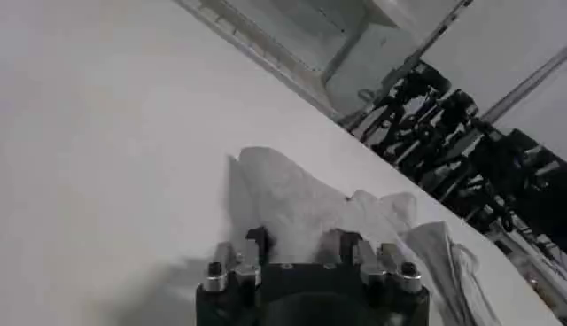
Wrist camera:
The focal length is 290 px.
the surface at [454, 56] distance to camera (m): 1.6
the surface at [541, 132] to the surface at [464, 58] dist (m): 0.6
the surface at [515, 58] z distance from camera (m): 1.5
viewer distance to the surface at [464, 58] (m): 1.6
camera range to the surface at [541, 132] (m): 1.6
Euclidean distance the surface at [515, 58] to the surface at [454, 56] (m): 0.3
